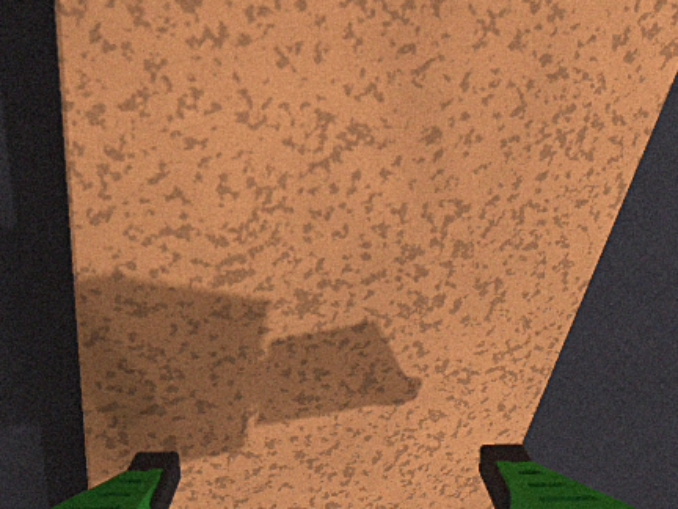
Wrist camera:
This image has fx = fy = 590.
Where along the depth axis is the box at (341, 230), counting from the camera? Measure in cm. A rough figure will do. About 13 cm.
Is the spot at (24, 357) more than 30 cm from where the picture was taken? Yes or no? No.
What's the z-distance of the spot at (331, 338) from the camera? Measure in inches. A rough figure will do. About 5 in.
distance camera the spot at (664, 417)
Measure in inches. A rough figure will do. About 10 in.
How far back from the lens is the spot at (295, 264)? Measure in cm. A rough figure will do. About 13 cm.
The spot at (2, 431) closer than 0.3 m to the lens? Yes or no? Yes.
